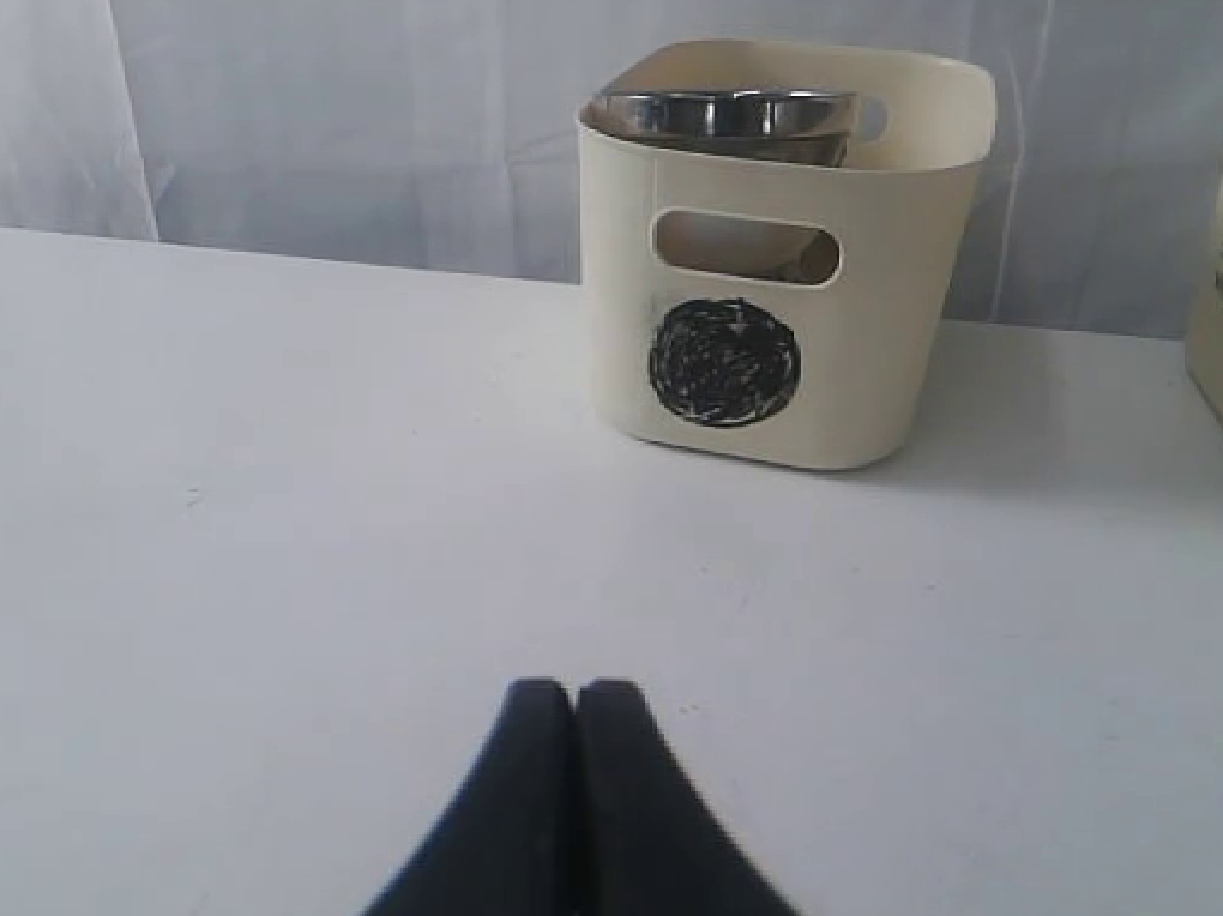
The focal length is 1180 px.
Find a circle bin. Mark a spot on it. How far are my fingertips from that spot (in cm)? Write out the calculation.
Where the fingertips would meet: at (573, 765), depth ≈ 12.0 cm
Circle bin: at (778, 291), depth ≈ 55.0 cm
Forward = object depth - fingertip depth = 55.0 - 12.0 = 43.0 cm
Right of the fingertips ≈ 10.2 cm
Down from the fingertips ≈ -10.6 cm
Distance = sqrt(forward^2 + right^2 + down^2) = sqrt(43.0^2 + 10.2^2 + (-10.6)^2) = 45.4 cm
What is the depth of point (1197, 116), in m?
0.740
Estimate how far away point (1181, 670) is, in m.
0.465
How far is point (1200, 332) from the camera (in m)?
0.692
